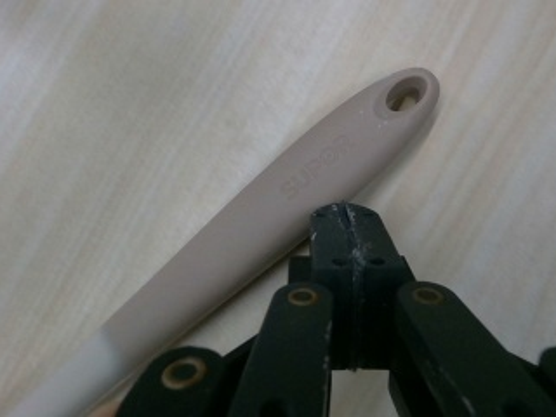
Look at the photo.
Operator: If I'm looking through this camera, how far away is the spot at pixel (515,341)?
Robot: roughly 116 mm
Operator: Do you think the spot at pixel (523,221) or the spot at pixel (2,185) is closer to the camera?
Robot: the spot at pixel (523,221)
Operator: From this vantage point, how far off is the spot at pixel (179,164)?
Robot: roughly 135 mm
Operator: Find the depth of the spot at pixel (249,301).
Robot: roughly 115 mm
